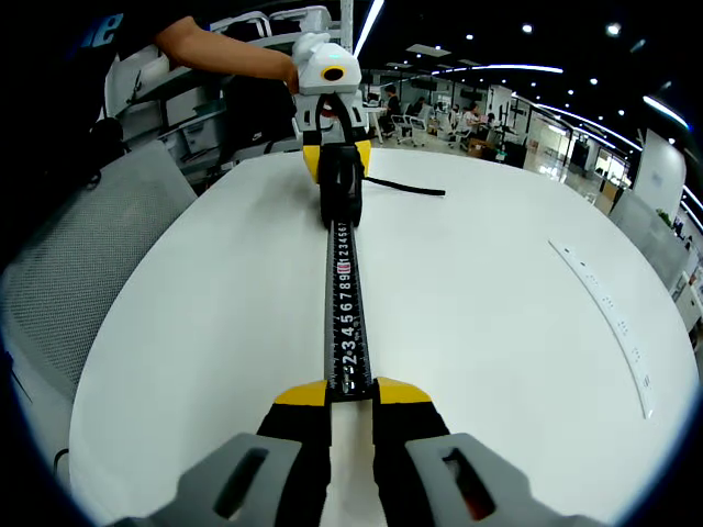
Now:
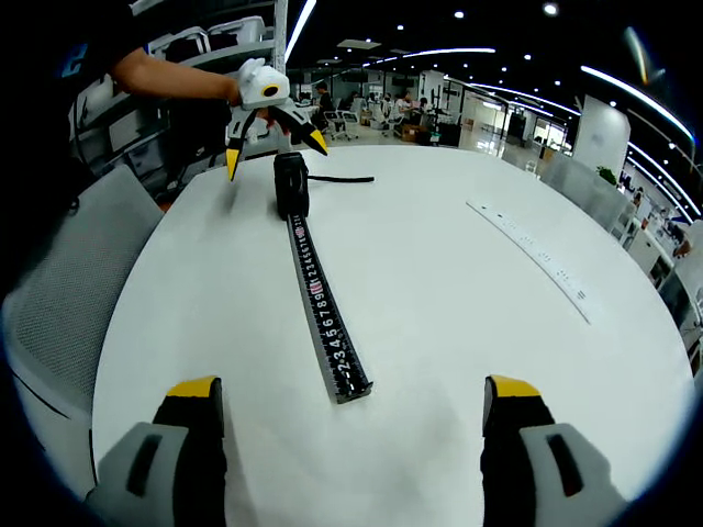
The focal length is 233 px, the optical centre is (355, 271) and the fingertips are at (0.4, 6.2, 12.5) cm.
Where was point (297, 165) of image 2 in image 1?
[349, 158]
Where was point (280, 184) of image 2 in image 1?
[325, 178]
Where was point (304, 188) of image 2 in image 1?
[357, 189]
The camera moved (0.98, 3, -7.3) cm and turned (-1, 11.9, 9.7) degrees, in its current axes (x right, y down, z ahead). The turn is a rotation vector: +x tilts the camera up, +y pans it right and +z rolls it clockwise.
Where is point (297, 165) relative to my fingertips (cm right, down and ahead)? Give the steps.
In image 1: (349, 158)
Lens distortion: too large to triangulate
Depth by eye ≈ 27.8 cm
Right of the camera ≈ -7.8 cm
Down from the camera ≈ -14.1 cm
From the fingertips = (right, down, depth) − fingertips = (-7.8, -14.1, 27.8) − (0.4, 6.2, 12.5) = (-8.2, -20.3, 15.3) cm
Between the fingers? no
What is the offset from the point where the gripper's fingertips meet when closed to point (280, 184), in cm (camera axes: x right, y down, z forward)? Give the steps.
In image 1: (325, 178)
Lens distortion: too large to triangulate
Depth by eye ≈ 28.3 cm
Right of the camera ≈ -10.0 cm
Down from the camera ≈ -11.6 cm
From the fingertips = (right, down, depth) − fingertips = (-10.0, -11.6, 28.3) − (0.4, 6.2, 12.5) = (-10.4, -17.8, 15.8) cm
Between the fingers? no
